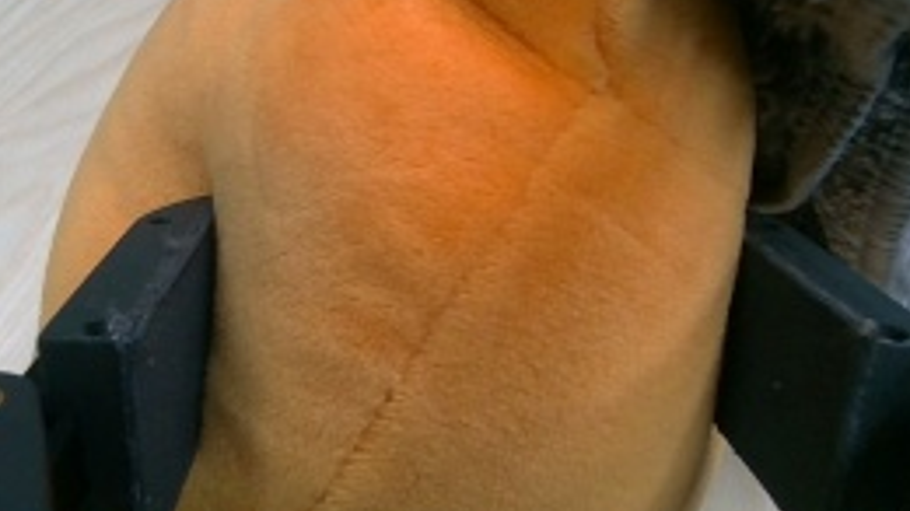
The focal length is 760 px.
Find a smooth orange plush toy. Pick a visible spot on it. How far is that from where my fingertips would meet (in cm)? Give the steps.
Where the fingertips would meet: pixel (449, 250), depth ~ 11.4 cm
Smooth orange plush toy: pixel (439, 85), depth ~ 7.1 cm
Forward = object depth - fingertip depth = 7.1 - 11.4 = -4.3 cm
Right of the fingertips ~ -0.5 cm
Down from the fingertips ~ -1.8 cm
Straight-line distance = sqrt(forward**2 + right**2 + down**2) = sqrt((-4.3)**2 + (-0.5)**2 + (-1.8)**2) = 4.7 cm
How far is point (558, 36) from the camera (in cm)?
7.0
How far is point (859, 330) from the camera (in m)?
0.07
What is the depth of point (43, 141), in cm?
23.0
